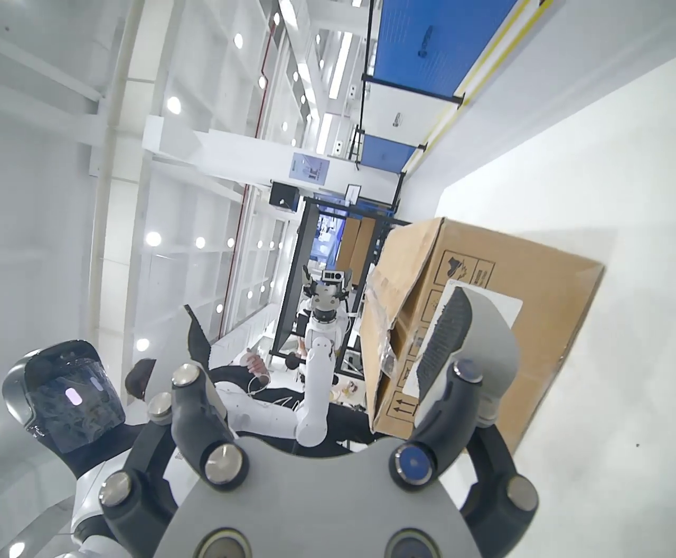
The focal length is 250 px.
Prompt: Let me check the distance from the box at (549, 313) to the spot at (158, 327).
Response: 5750 millimeters

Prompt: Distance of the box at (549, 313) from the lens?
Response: 236 millimeters

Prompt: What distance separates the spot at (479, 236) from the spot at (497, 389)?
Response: 196 millimeters

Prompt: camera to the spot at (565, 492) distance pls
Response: 201 millimeters

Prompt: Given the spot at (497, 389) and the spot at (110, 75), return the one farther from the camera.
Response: The spot at (110, 75)

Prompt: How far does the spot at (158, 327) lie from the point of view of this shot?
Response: 4759 millimeters

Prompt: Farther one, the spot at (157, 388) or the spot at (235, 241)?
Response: The spot at (235, 241)

